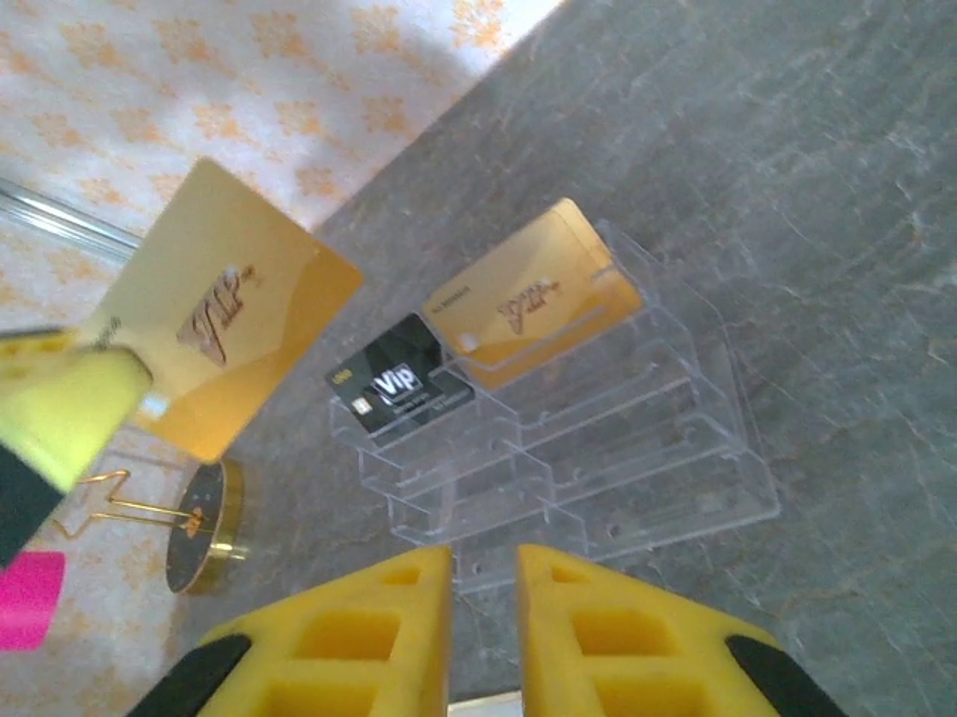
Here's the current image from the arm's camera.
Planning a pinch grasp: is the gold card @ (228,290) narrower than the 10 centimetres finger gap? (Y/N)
Y.
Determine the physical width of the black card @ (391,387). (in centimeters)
5.3
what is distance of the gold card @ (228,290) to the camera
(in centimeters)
16.9
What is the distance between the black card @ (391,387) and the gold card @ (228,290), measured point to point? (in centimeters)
15.7
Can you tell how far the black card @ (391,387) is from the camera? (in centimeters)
32.0
